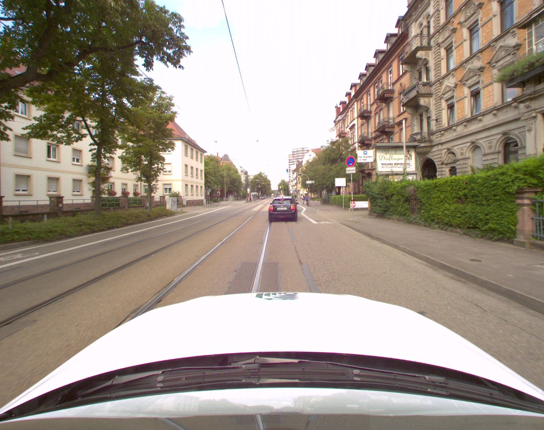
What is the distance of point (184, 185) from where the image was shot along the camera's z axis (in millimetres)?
38766

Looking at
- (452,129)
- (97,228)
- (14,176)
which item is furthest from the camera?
(14,176)

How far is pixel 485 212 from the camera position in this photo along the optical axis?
7.49 m

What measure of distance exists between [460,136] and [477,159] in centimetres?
194

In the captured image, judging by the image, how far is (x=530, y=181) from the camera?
6.16 meters

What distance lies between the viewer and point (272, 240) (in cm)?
900

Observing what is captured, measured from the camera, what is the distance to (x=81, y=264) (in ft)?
20.4

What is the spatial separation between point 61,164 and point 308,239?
25925mm

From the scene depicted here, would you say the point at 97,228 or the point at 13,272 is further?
the point at 97,228

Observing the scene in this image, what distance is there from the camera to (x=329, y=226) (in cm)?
1280

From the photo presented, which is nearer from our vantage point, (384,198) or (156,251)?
(156,251)

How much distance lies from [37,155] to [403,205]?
27722 millimetres

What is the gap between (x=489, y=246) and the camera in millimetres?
6742

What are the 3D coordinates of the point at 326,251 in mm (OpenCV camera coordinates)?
(1488, 964, 7153)

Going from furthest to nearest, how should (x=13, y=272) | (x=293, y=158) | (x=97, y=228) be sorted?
(x=293, y=158) → (x=97, y=228) → (x=13, y=272)

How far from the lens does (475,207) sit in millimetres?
7921

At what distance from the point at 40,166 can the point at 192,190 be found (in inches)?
880

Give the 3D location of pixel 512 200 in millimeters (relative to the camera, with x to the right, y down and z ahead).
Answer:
(6263, -395, 6673)

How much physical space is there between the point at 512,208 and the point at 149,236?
39.3 feet

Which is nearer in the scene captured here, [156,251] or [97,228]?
[156,251]

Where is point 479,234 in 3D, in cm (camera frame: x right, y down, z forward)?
(631, 58, 789)

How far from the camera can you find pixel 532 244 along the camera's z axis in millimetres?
6255

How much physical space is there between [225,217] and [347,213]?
946cm
